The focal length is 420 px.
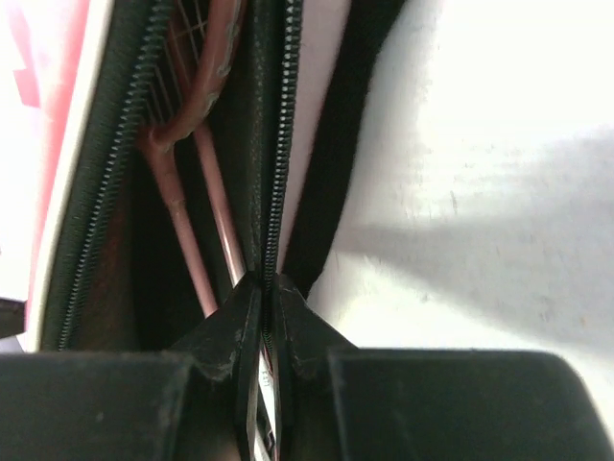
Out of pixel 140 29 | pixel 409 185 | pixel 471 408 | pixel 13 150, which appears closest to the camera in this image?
pixel 471 408

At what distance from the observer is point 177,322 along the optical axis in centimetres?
19.1

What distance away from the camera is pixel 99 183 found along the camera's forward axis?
0.343 feet

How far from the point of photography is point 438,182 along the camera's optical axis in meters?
0.137

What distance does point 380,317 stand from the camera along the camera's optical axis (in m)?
0.174

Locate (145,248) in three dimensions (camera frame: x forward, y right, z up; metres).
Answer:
(0.172, -0.069, -0.008)

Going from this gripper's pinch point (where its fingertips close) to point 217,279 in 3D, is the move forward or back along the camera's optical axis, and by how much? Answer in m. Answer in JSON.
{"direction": "forward", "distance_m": 0.024}

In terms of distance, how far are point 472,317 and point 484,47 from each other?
87 mm

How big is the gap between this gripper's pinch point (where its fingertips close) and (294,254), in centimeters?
2.3

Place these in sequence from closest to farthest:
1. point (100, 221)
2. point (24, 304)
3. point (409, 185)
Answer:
point (100, 221), point (409, 185), point (24, 304)

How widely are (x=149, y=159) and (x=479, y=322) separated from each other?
131mm

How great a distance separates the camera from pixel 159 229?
6.59 inches

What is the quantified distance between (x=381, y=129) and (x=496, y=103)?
35mm

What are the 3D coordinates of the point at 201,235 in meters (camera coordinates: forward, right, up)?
(0.167, -0.043, -0.002)

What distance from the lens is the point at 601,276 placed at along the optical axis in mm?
122

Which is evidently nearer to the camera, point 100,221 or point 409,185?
point 100,221

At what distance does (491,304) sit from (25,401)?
0.465 ft

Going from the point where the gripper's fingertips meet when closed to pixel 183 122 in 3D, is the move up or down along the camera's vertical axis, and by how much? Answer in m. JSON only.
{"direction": "up", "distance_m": 0.055}

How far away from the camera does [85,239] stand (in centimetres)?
11.2

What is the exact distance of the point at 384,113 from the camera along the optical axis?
13.8 cm

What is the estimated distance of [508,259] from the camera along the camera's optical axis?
0.135 metres

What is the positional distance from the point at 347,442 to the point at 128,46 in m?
0.091

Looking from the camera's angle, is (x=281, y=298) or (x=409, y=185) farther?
(x=409, y=185)

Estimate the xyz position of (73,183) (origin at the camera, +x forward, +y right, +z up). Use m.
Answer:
(0.102, -0.060, 0.012)

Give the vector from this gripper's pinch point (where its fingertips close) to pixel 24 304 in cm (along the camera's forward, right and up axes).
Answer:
(1.8, -10.5, -1.4)

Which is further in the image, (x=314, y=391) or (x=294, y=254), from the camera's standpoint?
(x=294, y=254)

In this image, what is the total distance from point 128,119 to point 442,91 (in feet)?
0.292
